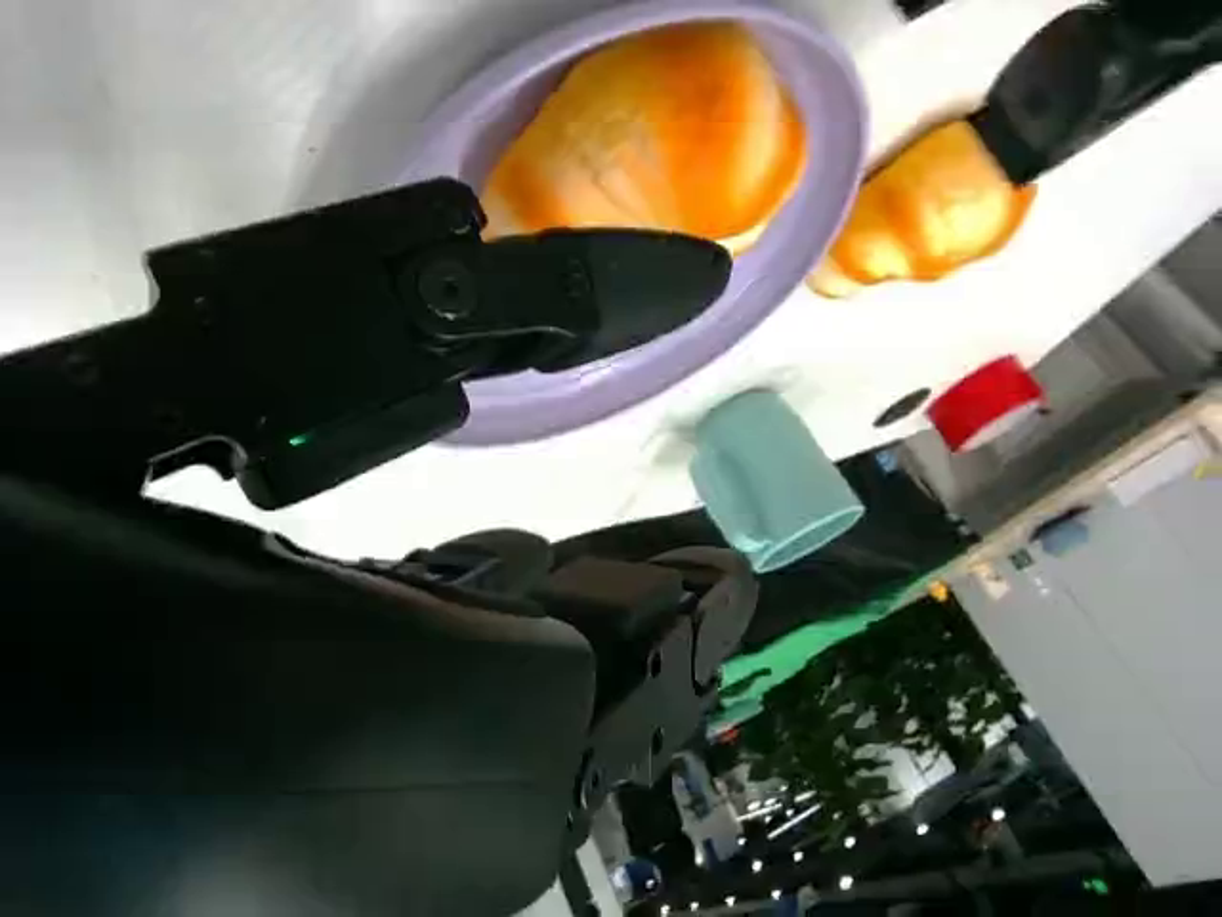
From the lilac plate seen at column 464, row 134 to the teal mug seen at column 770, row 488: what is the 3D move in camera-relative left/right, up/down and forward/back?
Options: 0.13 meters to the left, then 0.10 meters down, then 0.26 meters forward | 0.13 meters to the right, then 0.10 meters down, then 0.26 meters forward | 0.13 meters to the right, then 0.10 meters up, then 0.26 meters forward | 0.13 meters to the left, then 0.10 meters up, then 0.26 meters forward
0.13 meters to the right, then 0.10 meters down, then 0.26 meters forward

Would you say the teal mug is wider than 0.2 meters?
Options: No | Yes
No

